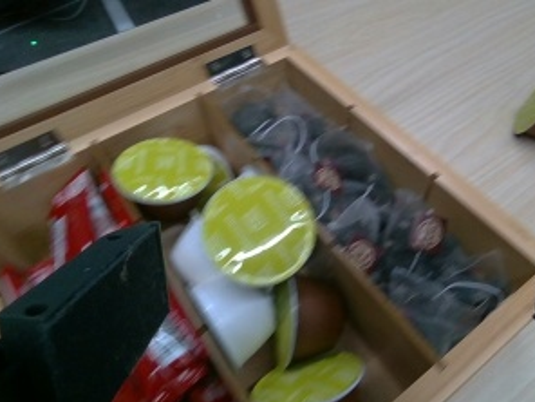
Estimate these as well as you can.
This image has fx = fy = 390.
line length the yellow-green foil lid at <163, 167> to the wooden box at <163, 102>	52 millimeters
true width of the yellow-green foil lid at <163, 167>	53 millimeters
